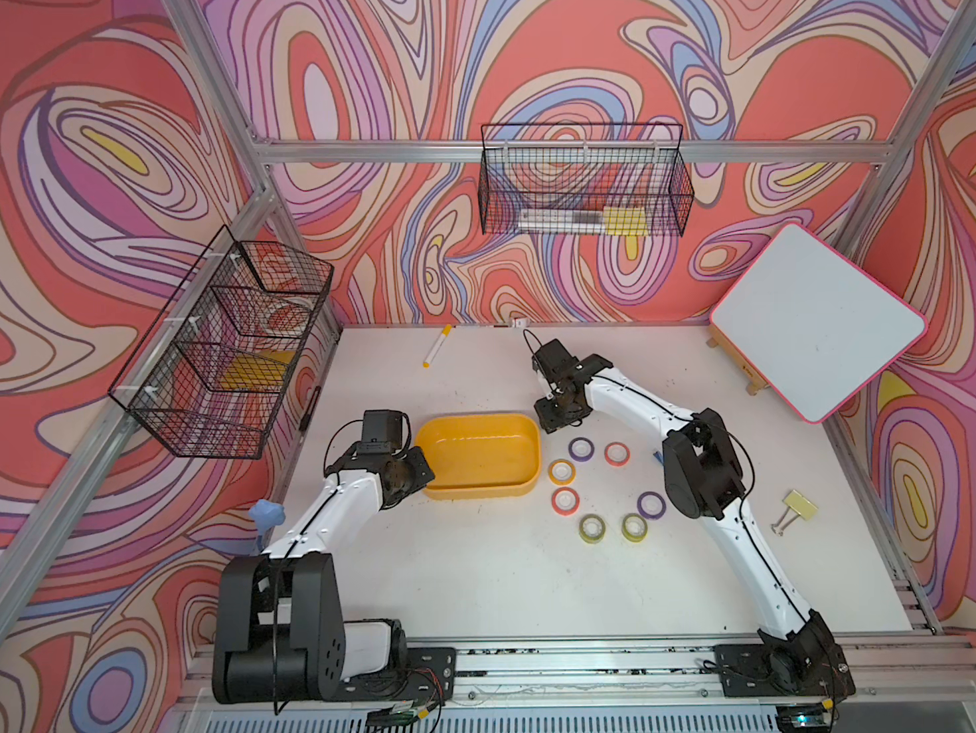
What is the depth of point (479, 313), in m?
1.24
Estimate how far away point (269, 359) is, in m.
0.71
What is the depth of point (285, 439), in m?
1.05
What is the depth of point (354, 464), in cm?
64.3
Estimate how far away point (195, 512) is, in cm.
78.5
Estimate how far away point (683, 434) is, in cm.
65.6
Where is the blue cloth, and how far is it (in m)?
(267, 515), 0.670 m
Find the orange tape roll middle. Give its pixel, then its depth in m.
(562, 471), 0.972 m
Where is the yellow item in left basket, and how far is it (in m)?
(257, 369), 0.725 m
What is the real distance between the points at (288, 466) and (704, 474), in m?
0.85
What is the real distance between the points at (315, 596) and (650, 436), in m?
0.44
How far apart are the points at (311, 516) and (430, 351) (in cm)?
67.5
